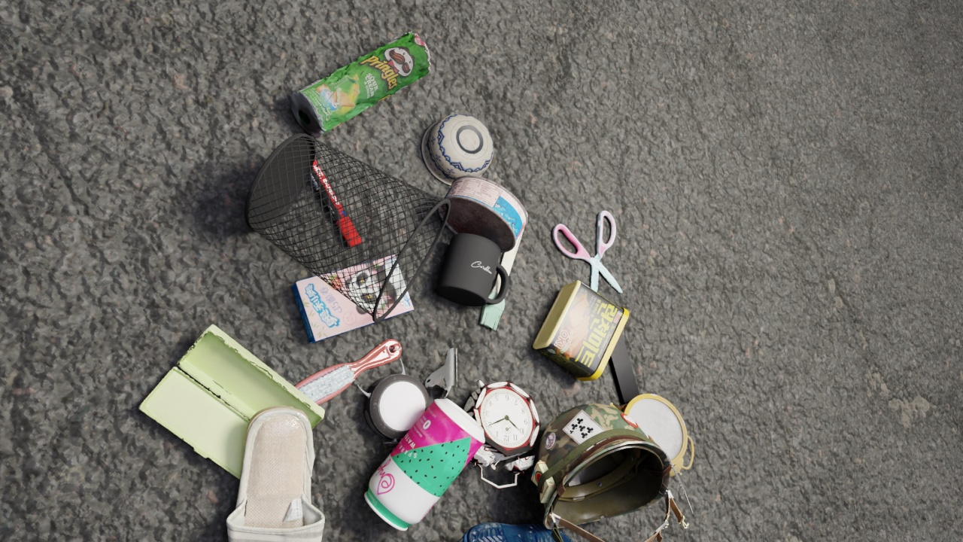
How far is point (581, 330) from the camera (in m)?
1.07
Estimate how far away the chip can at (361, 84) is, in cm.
103.1
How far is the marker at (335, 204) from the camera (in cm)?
99.6
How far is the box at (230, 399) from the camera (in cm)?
87.5
